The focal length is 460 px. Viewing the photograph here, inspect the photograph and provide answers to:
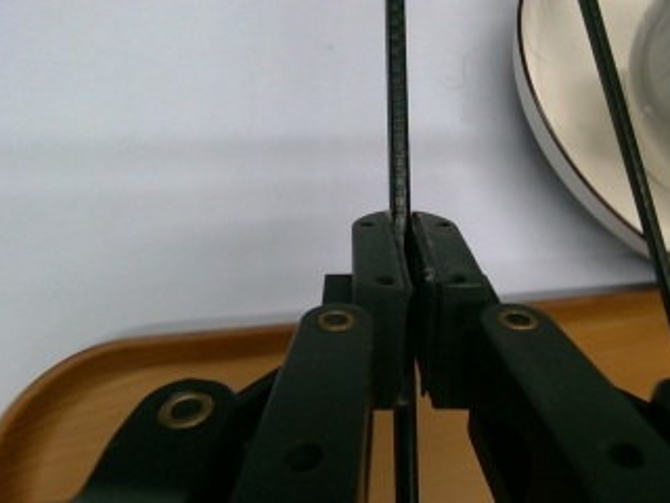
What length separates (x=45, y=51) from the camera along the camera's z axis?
0.516ft

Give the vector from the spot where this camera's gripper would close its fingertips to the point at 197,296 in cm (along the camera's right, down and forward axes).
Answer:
(-6.1, 1.2, 3.3)

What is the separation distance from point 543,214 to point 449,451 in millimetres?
100

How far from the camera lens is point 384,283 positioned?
82 millimetres

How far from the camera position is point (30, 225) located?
5.49 inches

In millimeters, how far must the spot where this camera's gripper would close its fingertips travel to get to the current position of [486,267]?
67

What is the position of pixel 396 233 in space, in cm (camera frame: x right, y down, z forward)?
(1.4, -0.4, 10.2)

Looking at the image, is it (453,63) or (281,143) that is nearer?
(281,143)

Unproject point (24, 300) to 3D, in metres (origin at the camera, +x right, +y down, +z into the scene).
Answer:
(-0.087, 0.014, 0.134)

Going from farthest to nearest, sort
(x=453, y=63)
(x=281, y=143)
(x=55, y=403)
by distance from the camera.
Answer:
(x=453, y=63) → (x=281, y=143) → (x=55, y=403)

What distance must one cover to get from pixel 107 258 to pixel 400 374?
0.103 m

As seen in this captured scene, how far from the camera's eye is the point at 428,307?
80 mm

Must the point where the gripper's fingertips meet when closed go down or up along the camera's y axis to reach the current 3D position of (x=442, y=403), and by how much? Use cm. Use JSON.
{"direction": "down", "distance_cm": 2.6}

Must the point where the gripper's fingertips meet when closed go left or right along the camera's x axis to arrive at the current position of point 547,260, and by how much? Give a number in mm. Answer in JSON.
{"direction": "right", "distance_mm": 64}

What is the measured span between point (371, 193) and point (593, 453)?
0.128m

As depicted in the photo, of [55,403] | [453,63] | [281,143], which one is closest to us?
[55,403]

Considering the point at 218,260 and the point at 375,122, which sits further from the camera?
the point at 375,122

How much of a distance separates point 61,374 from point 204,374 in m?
0.034

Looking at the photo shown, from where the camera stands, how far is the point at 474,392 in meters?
0.076

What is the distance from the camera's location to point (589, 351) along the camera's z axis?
15.6 centimetres

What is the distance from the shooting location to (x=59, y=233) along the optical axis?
14.0cm

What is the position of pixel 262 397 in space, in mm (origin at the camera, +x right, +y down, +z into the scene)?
(-11, 22, 69)

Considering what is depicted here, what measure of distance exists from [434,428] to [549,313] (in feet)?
0.186

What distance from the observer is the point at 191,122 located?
16.0 centimetres

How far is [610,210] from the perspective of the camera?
14.9 centimetres

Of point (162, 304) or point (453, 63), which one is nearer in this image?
point (162, 304)

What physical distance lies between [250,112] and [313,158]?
2.8 centimetres
